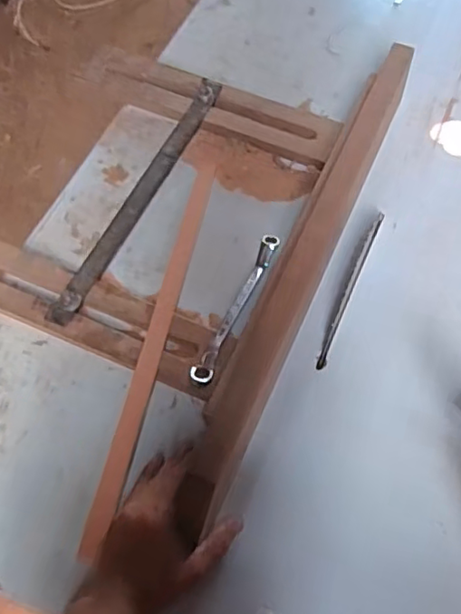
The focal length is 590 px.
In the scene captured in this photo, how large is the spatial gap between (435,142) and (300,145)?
19.1 centimetres

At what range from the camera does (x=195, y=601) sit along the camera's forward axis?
1.797 ft

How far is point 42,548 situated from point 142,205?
1.320 feet

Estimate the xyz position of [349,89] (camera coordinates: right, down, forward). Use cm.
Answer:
(16.9, -31.0, 82.2)

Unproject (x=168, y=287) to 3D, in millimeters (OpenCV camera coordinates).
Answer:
(-71, -23, 696)

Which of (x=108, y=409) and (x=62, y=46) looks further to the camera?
(x=62, y=46)

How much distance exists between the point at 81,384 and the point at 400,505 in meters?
0.364

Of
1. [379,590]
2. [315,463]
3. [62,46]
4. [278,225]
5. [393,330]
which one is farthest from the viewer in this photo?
[62,46]

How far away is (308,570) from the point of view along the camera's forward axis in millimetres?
566

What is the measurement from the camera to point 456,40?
0.862 metres

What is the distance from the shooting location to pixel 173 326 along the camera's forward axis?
684 millimetres

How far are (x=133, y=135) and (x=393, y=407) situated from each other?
0.492m

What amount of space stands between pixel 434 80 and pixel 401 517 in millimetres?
611

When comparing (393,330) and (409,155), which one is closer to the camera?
(393,330)

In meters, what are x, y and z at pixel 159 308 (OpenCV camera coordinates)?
(-0.079, 0.001, 0.680)

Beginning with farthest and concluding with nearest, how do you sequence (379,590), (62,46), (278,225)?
(62,46), (278,225), (379,590)

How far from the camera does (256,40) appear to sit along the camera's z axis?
874 millimetres

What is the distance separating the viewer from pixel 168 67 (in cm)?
84.5

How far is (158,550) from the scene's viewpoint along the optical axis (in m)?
0.524

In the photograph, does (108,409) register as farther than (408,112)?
No

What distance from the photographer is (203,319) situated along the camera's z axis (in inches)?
27.36

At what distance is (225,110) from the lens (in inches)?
31.57

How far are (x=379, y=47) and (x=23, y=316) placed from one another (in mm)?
630
